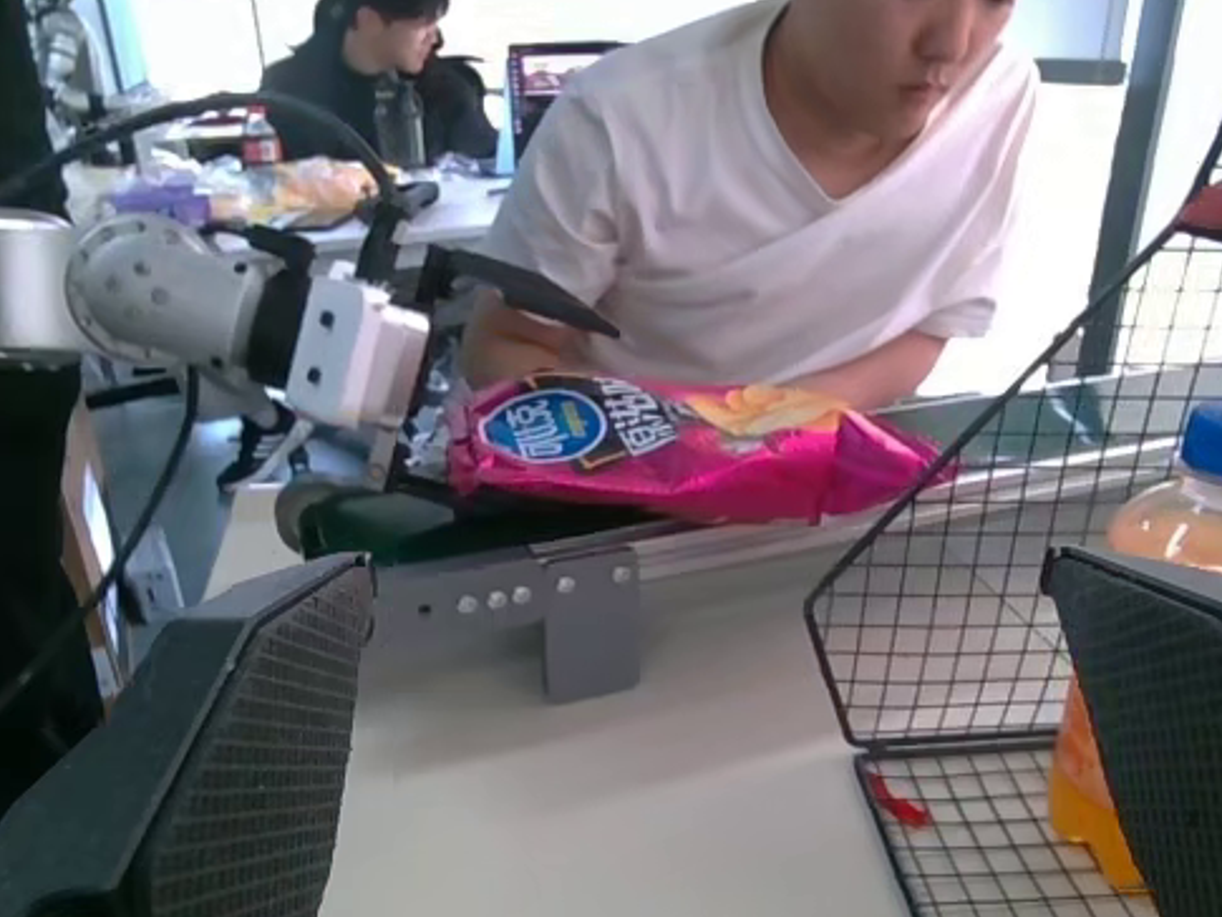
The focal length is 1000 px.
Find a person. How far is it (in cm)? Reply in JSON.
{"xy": [812, 152], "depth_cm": 79.2}
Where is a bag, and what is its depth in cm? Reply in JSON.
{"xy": [676, 439], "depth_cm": 40.8}
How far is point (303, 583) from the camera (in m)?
0.086
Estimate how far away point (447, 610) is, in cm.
38.6
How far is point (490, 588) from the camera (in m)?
0.389
